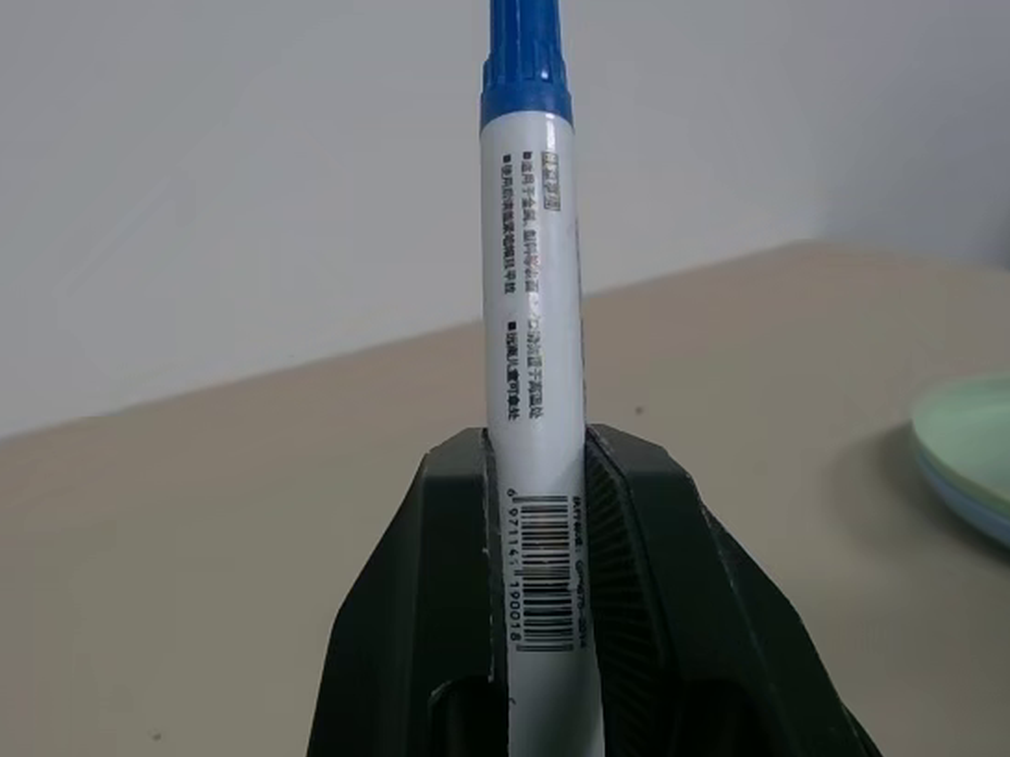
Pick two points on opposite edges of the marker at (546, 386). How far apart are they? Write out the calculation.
Actual size: about 1.2 cm
Edge pixels: (486, 389), (581, 385)
Apparent size = sqrt((581 - 486)^2 + (389 - 385)^2) = 95 px
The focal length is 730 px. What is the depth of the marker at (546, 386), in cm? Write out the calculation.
Distance = focal length * actual size / apparent size = 730 * 1.2 / 95 = 9.2 cm
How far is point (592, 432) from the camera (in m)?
0.091
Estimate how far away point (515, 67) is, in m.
0.096
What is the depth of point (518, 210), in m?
0.093
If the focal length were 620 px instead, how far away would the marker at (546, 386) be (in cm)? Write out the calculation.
Distance = focal length * actual size / apparent size = 620 * 1.2 / 95 = 7.8 cm
